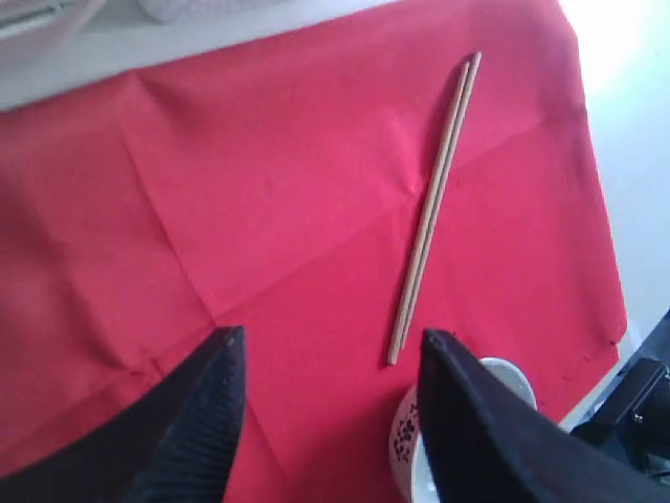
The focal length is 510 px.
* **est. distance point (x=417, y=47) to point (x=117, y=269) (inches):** 10.0
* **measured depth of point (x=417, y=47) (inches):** 14.8
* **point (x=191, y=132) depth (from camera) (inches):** 11.2
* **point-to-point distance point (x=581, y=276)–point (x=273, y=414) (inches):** 13.2
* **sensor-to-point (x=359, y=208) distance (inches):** 13.9
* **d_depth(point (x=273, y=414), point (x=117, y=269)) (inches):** 2.1
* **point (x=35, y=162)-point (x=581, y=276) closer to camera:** point (x=35, y=162)
